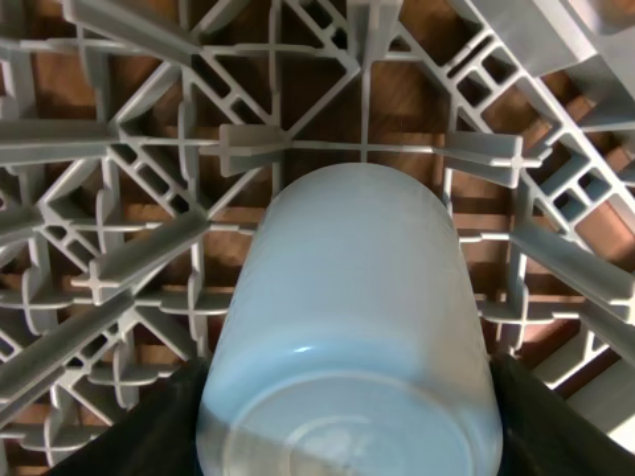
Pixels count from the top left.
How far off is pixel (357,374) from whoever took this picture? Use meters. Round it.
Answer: 0.07 m
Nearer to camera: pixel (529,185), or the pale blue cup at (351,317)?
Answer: the pale blue cup at (351,317)
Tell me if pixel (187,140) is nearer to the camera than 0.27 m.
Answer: yep
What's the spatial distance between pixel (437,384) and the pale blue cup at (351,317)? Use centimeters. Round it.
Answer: 2 cm
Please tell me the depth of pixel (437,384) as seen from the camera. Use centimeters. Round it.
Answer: 7 cm
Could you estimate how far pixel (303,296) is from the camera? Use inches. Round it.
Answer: 3 in
